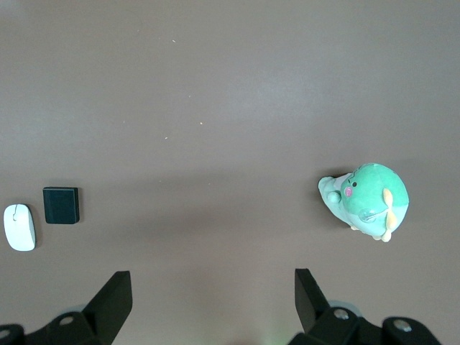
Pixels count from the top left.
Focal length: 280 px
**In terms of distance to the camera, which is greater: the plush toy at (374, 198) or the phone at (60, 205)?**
That would be the phone.

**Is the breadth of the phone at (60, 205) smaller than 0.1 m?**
Yes.

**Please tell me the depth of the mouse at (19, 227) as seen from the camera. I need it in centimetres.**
About 63.3 cm from the camera.

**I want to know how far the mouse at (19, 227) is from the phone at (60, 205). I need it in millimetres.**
Straight line: 117 mm.

